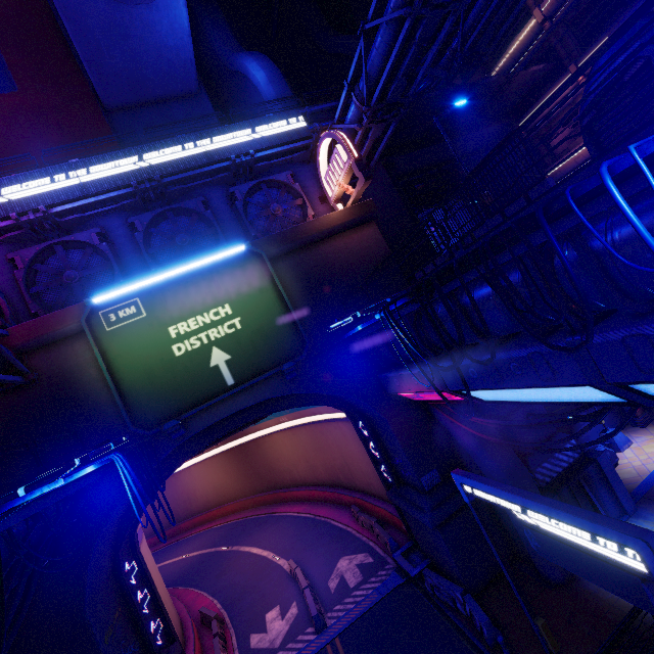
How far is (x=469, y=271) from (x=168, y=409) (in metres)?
11.7

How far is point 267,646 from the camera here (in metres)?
17.8

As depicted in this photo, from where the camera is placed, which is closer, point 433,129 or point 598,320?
point 598,320

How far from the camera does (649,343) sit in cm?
530

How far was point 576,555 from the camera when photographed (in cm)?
681

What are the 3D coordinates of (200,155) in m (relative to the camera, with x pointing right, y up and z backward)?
(-6.46, 8.77, -16.75)

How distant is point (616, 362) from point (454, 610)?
1430cm

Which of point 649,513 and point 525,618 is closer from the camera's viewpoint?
point 525,618

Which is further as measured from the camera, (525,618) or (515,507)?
(525,618)

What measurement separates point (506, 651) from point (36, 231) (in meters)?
26.1

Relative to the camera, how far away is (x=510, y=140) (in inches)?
229

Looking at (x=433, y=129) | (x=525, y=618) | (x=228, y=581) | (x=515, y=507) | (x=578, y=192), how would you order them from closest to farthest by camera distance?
(x=578, y=192), (x=515, y=507), (x=525, y=618), (x=433, y=129), (x=228, y=581)

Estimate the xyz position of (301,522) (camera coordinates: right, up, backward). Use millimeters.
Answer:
(-2298, -17962, -30016)

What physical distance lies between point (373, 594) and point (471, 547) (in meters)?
6.51

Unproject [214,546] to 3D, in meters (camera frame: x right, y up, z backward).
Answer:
(-12.08, -23.44, -34.97)

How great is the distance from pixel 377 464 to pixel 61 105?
110ft

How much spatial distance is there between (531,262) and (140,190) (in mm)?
17268

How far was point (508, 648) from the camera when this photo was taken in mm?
11047

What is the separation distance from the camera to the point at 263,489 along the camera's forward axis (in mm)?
39406

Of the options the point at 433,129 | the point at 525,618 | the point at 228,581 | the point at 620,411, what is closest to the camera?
the point at 525,618

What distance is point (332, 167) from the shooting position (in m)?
17.5

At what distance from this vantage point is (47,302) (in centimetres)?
1538

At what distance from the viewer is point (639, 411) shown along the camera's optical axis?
1948 centimetres
